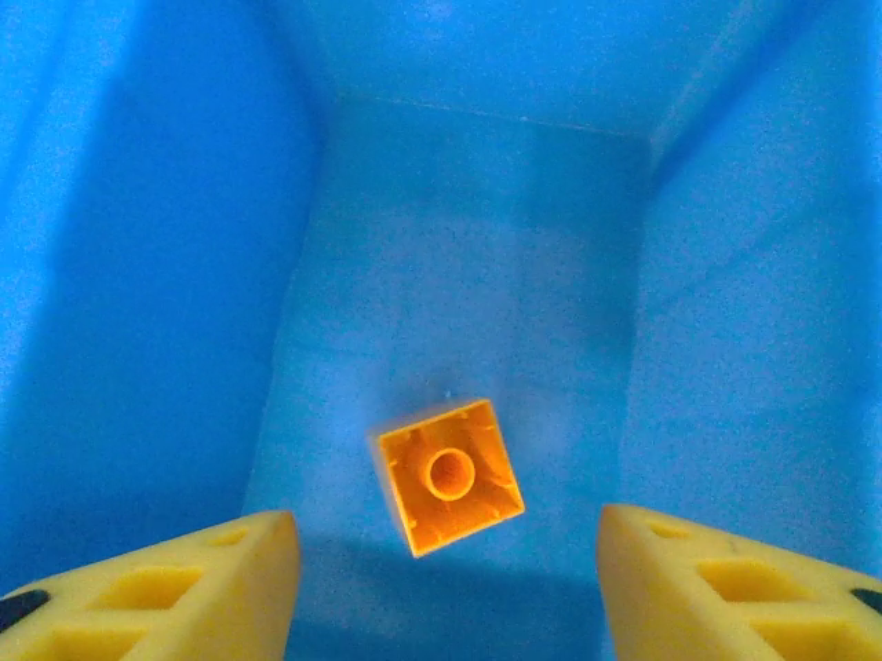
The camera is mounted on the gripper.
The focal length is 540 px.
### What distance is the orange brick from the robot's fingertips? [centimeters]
5.7

